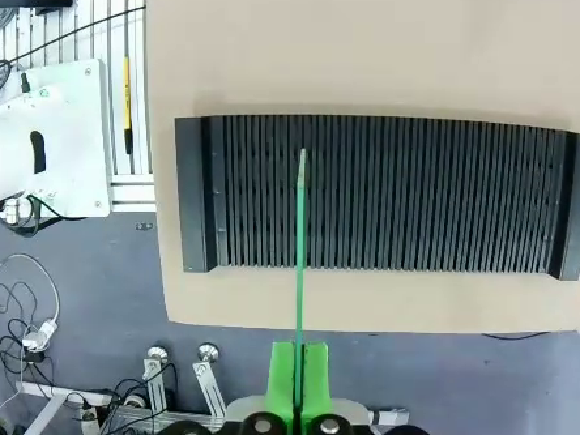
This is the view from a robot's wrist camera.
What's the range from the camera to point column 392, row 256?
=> 53.8 cm
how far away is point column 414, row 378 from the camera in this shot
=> 162.4 cm
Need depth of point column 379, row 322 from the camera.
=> 58.2 cm
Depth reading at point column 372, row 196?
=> 52.1 cm
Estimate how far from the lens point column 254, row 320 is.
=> 59.5 cm
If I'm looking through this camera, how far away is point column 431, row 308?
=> 57.1 cm
